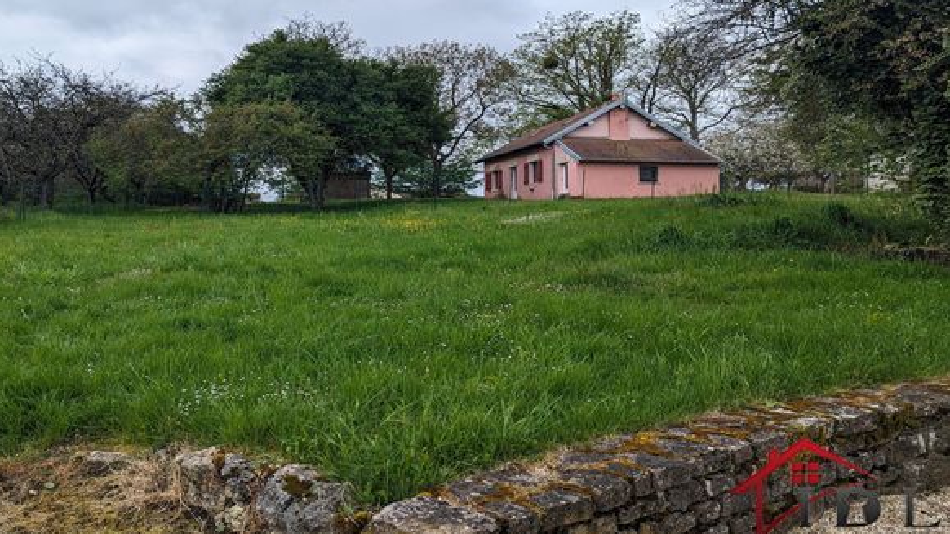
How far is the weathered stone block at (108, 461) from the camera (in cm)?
341.0
